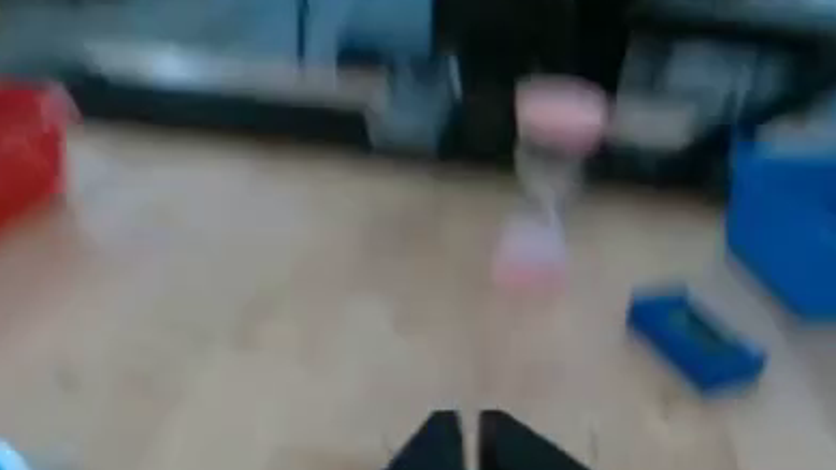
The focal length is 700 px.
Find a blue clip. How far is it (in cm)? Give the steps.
Pixel: (721, 361)
Edge pixels: (634, 297), (744, 383)
Apparent size = √((744 - 634)² + (383 - 297)²) = 140 px
Physical size ≈ 6.5 cm
Depth = focal length · physical size / apparent size = 700 · 6.5 / 140 = 32.5 cm
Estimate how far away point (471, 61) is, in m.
0.48
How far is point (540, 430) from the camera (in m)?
0.29
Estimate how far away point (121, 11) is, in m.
3.69
